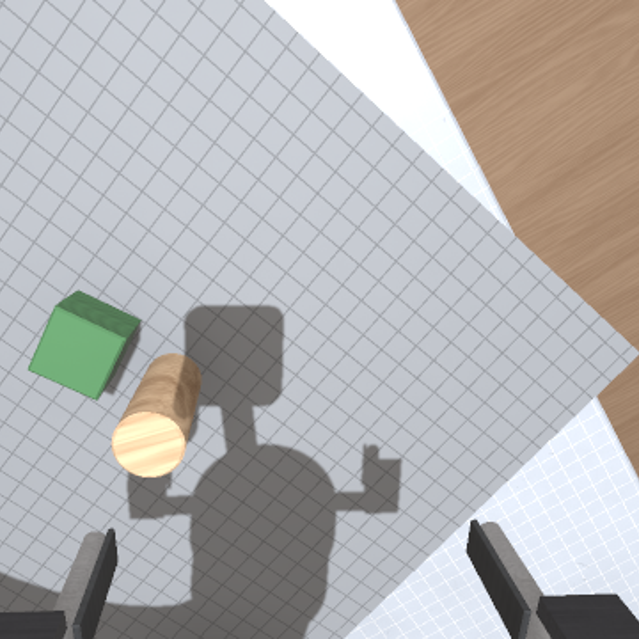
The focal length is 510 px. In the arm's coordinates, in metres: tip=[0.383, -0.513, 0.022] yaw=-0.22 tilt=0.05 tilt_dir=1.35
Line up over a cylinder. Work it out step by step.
Cylinder: at (158, 418)
Where the gripper would land: (274, 370)
Error right in the image: about -0.043 m
Error up in the image: about 0.007 m, after correcting for the viewing angle (in raw pixels, the point is below the landing spot)
Image right, in the arm's axes = (cos(yaw), sin(yaw)) = (cos(-0.22), sin(-0.22)) = (0.976, -0.218)
Image up, in the arm's axes = (-sin(yaw), cos(yaw)) = (0.218, 0.976)
Move = error right * image right + error up * image up = -0.043 * (0.976, -0.218) + 0.007 * (0.218, 0.976) = (-0.040, 0.016) m
Goal = tip + move = (0.383, -0.513) + (-0.040, 0.016) = (0.343, -0.497) m
Distance to move = sqrt((-0.040)^2 + 0.016^2) = 0.043 m
Already lined up (within 0.02 m)? 0.043 >= 0.02, so no
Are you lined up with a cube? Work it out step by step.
Cube: at (84, 345)
Where the gripper would land: (274, 370)
Error right in the image: about -0.077 m
Error up in the image: about 0.023 m
Image right, in the arm's axes = (cos(yaw), sin(yaw)) = (cos(-0.22), sin(-0.22)) = (0.976, -0.218)
Image up, in the arm's axes = (-sin(yaw), cos(yaw)) = (0.218, 0.976)
Move = error right * image right + error up * image up = -0.077 * (0.976, -0.218) + 0.023 * (0.218, 0.976) = (-0.070, 0.039) m
Goal = tip + move = (0.383, -0.513) + (-0.070, 0.039) = (0.313, -0.474) m
Distance to move = sqrt((-0.070)^2 + 0.039^2) = 0.080 m
Lined up (within 0.02 m)? 0.080 >= 0.02, so no
